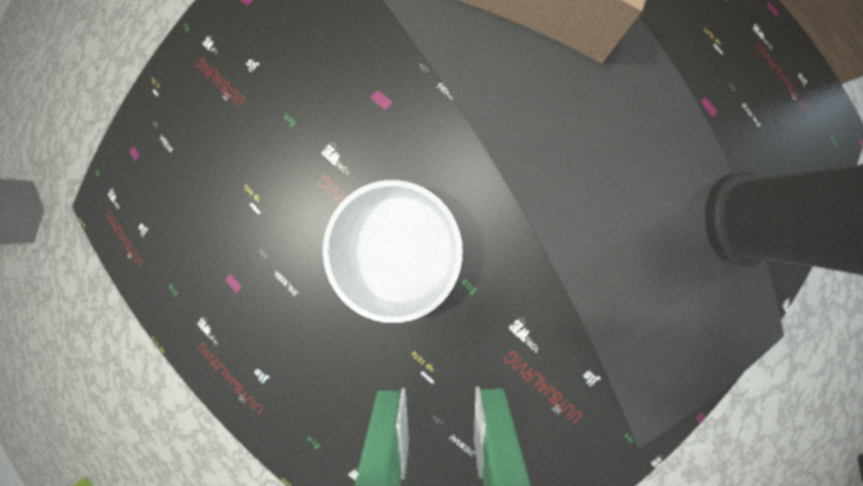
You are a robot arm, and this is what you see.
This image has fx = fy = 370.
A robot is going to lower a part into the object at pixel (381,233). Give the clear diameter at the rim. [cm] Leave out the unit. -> 10
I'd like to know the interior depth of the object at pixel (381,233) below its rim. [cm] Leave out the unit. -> 3
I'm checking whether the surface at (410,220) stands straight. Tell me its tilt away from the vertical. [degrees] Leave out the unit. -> 90
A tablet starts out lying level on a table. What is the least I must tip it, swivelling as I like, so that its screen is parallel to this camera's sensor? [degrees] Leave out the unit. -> 6
